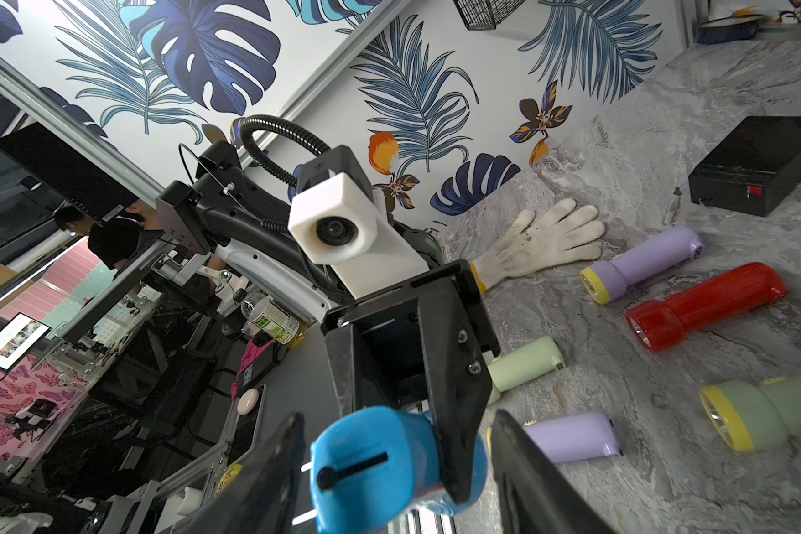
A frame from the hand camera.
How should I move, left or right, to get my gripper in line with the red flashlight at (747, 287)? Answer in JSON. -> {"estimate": "right"}
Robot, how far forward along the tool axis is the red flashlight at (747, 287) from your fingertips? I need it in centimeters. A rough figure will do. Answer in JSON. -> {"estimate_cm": 19}
